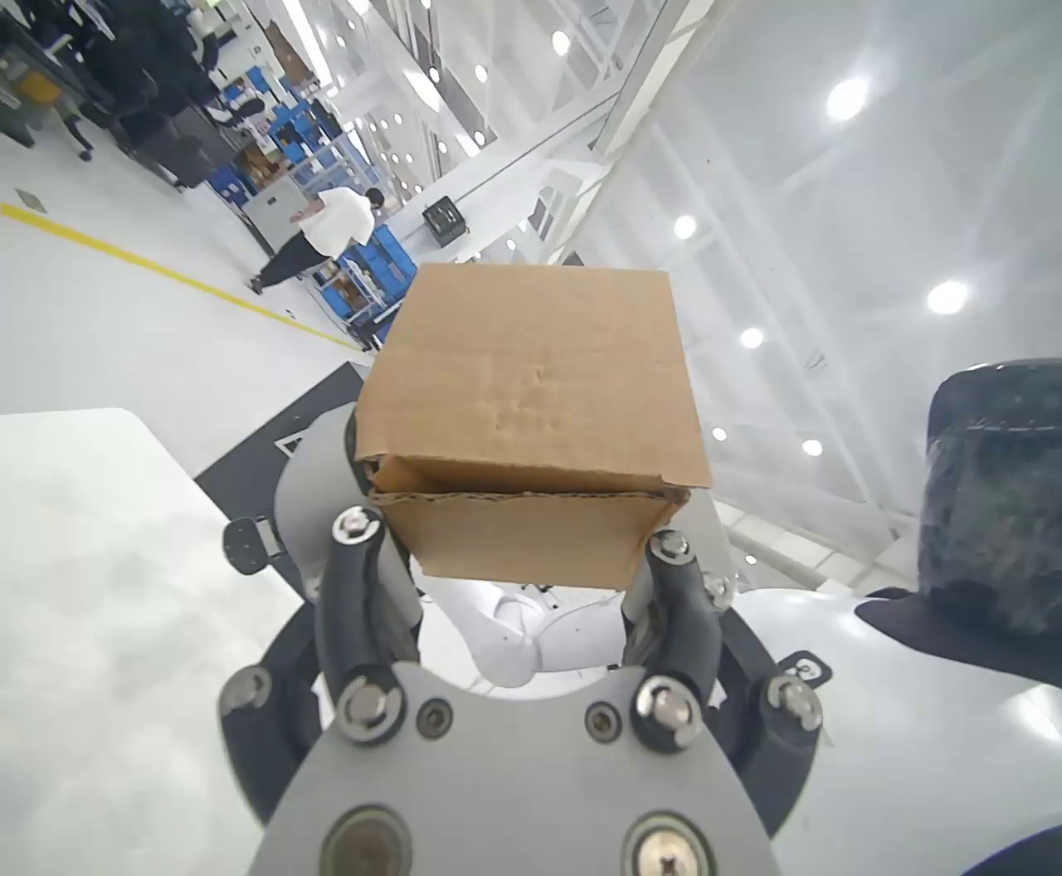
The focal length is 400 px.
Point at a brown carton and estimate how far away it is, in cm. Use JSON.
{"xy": [528, 424], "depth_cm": 8.9}
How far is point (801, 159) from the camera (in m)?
4.205
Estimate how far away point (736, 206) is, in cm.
513.8
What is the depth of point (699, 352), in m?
6.951
